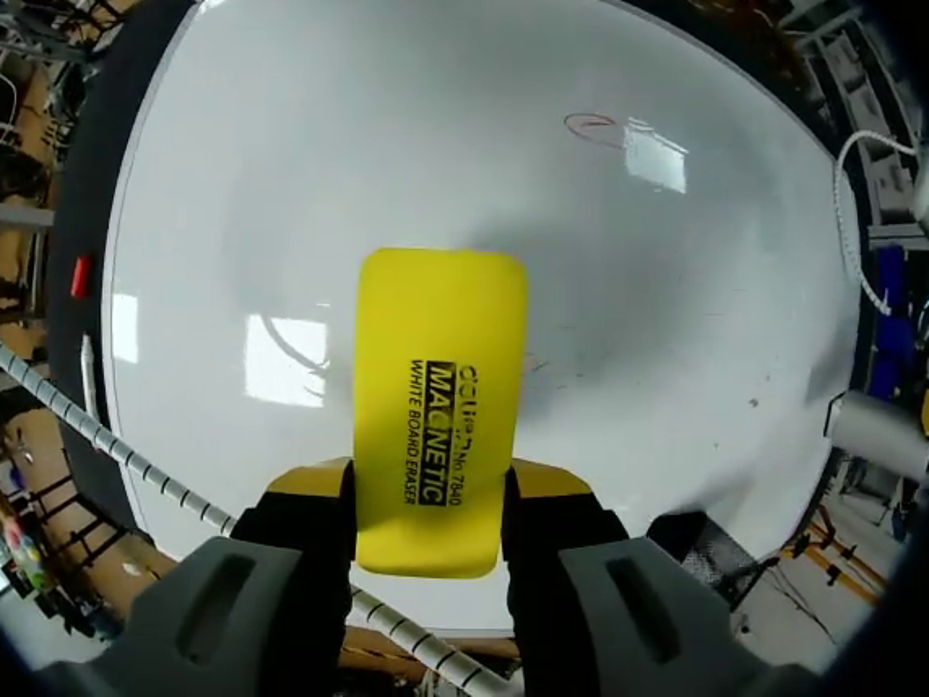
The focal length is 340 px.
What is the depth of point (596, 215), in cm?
18.2
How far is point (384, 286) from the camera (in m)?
0.089
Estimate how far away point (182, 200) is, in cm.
18.6
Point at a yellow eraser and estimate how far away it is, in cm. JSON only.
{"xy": [440, 314], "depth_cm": 8.9}
